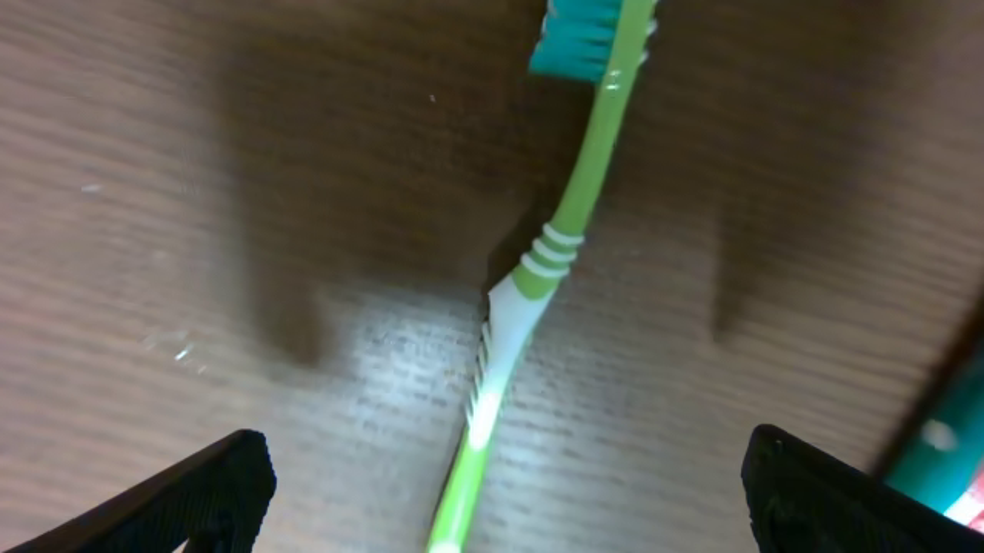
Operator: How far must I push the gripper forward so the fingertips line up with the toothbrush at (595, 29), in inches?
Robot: 1.0
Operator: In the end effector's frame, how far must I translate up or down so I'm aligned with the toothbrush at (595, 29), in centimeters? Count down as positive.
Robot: -7.3
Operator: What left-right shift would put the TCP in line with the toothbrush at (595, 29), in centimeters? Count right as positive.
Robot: +1.8
